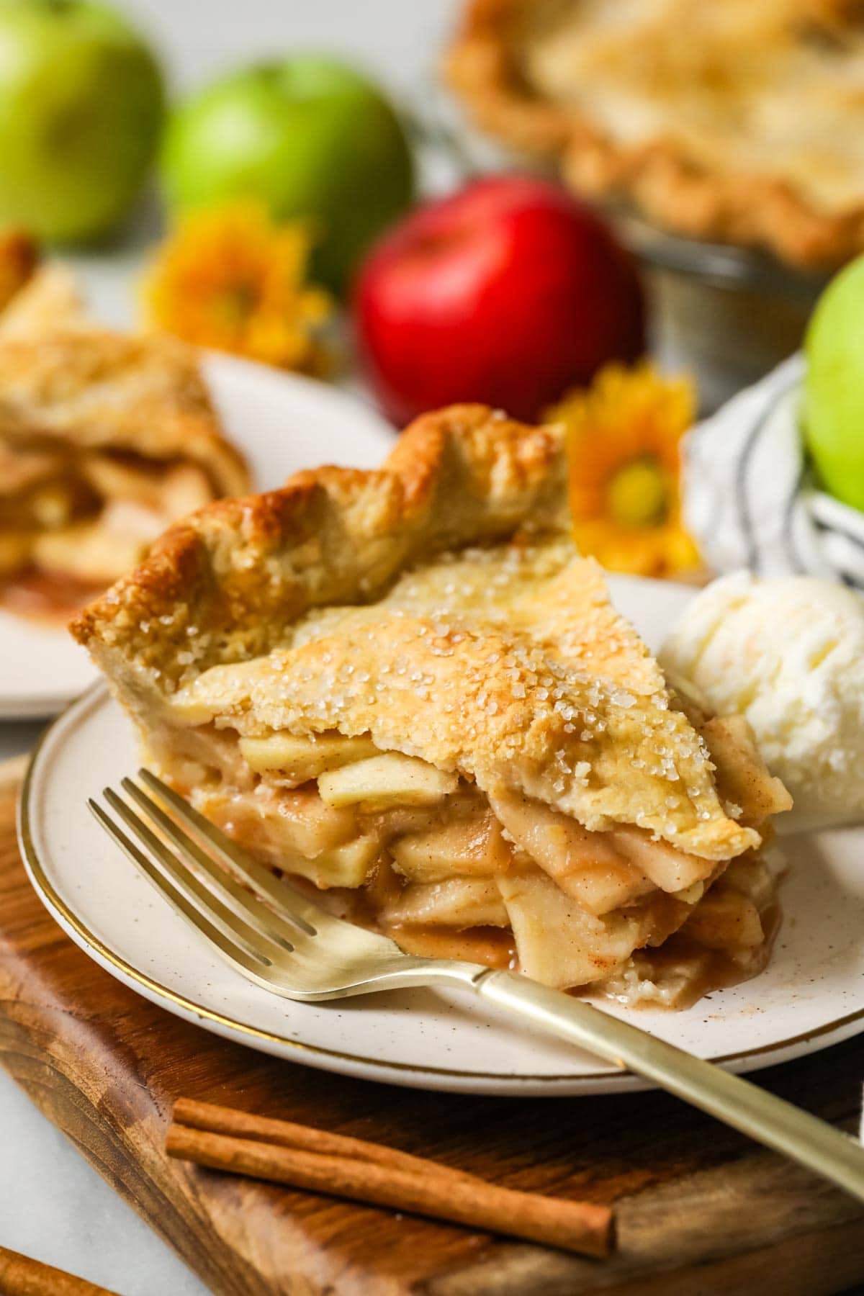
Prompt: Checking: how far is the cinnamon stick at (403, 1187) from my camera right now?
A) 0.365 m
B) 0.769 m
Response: A

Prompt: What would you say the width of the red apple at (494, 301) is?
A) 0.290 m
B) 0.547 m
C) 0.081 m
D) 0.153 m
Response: C

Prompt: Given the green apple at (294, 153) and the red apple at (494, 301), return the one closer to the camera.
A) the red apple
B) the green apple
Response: A

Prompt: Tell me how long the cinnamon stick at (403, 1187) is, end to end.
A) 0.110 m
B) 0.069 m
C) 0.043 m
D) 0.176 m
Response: B

